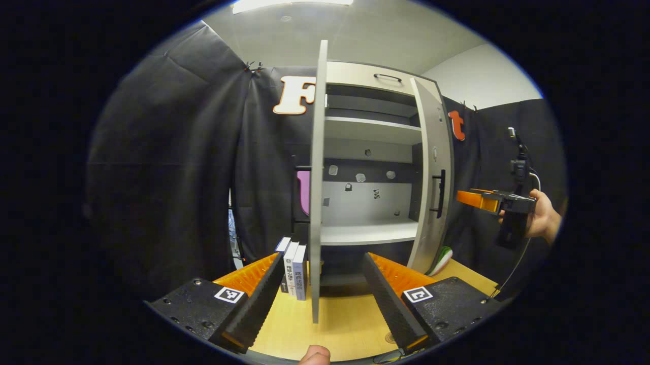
The z-distance from the camera to the surface at (213, 164) is 560mm.
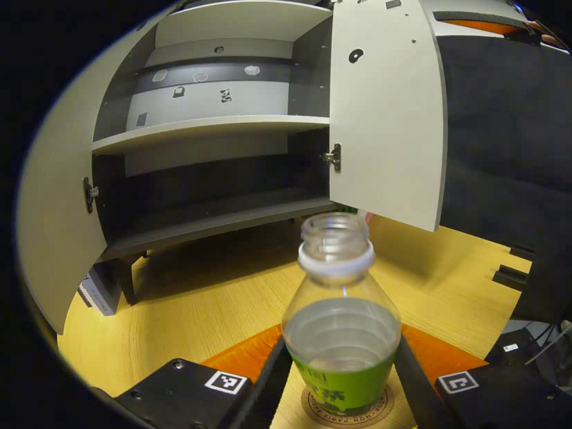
The z-distance from the camera to the surface at (180, 180) is 549mm.
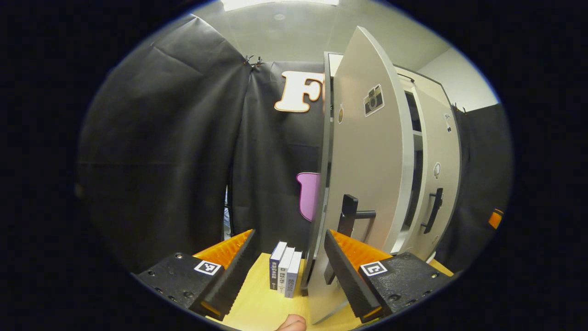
The z-distance from the camera to the surface at (187, 225) is 390mm.
